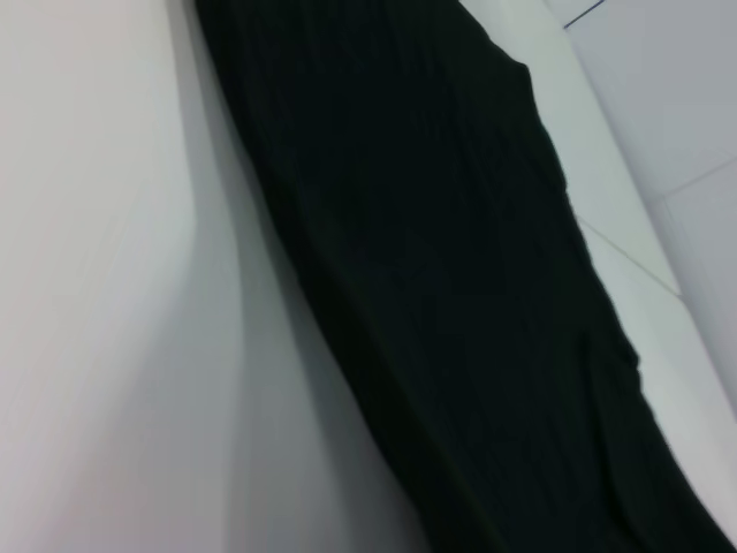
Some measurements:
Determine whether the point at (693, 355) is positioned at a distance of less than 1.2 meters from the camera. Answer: Yes
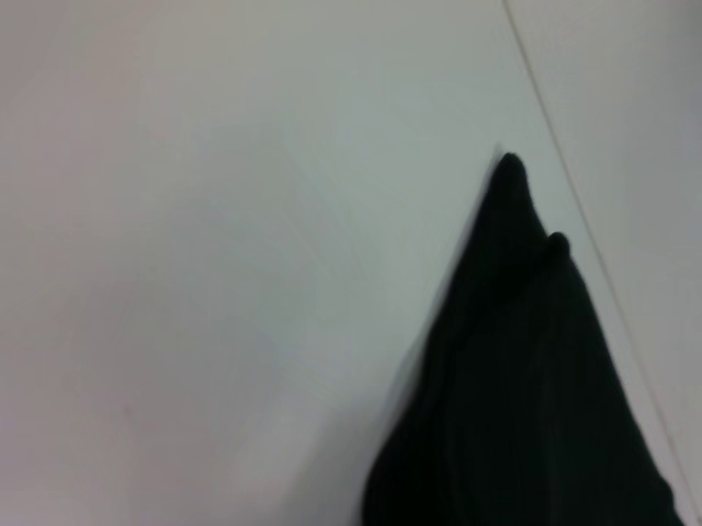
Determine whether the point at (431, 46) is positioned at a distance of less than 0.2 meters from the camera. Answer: No
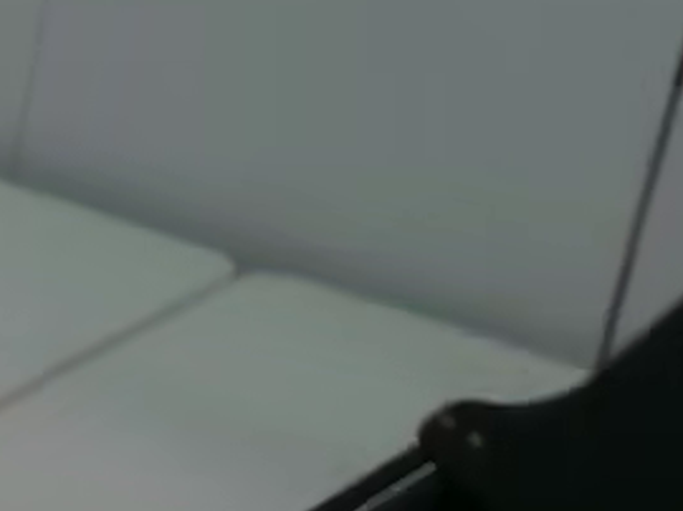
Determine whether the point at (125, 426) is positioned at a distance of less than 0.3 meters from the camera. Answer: No
